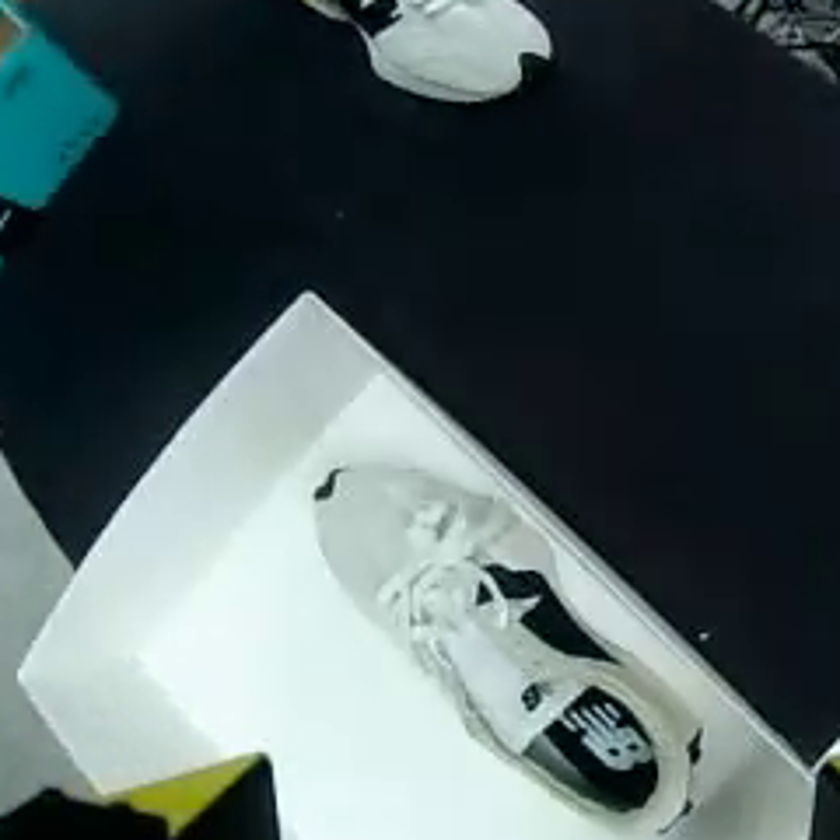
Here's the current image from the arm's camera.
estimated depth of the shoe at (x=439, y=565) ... 40.7 centimetres.
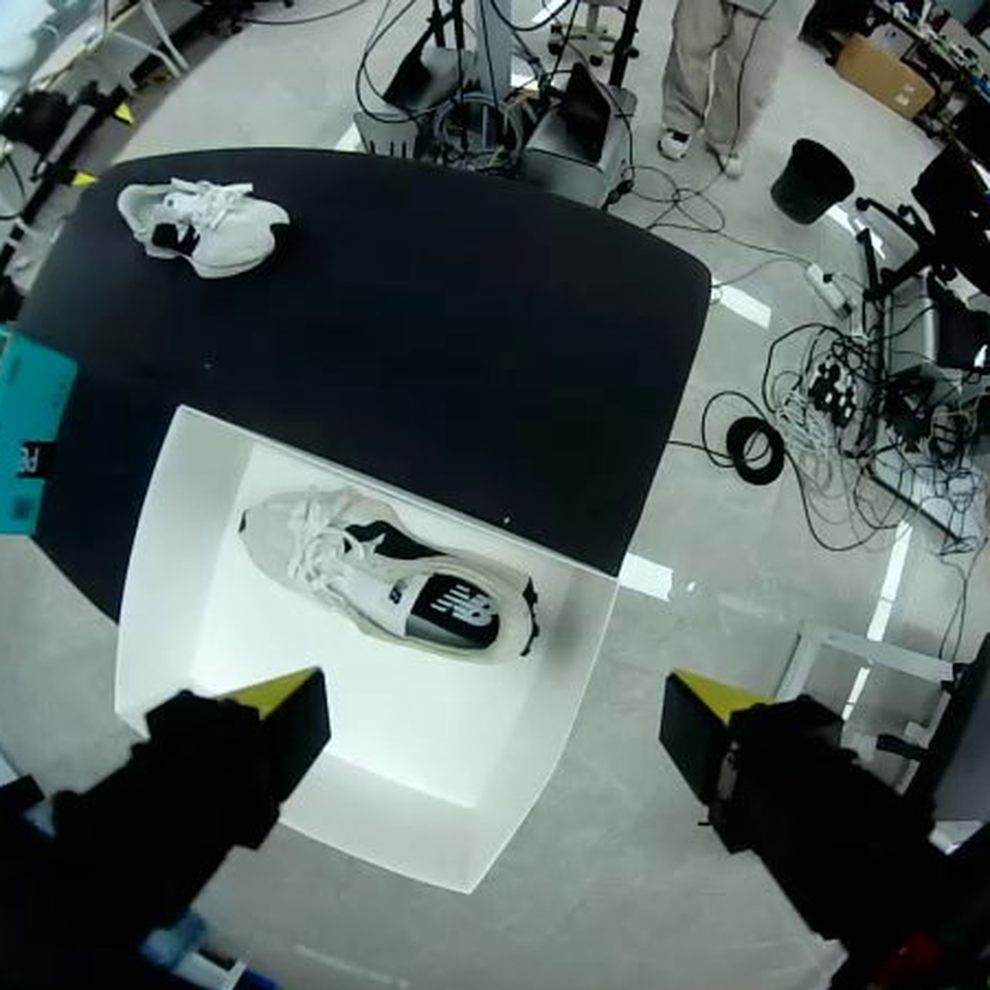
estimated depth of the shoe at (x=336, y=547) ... 37.3 centimetres.
